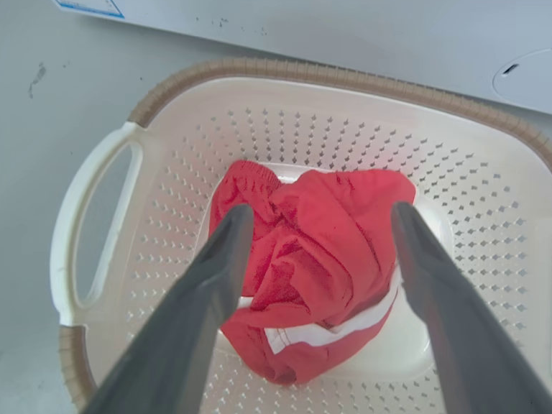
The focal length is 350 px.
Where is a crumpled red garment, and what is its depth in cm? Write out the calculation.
Location: (311, 259)
Edge pixels: (301, 383), (315, 170)
Size in pixels = √((315 − 301)² + (383 − 170)²) = 213 px
Actual size ≈ 17.8 cm
Depth = focal length × actual size / size in pixels = 350 × 17.8 / 213 = 29.2 cm
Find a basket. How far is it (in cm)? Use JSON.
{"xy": [374, 98], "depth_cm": 23.7}
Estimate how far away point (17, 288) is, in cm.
32.8
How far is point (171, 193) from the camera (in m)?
0.269
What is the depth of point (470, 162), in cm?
27.6
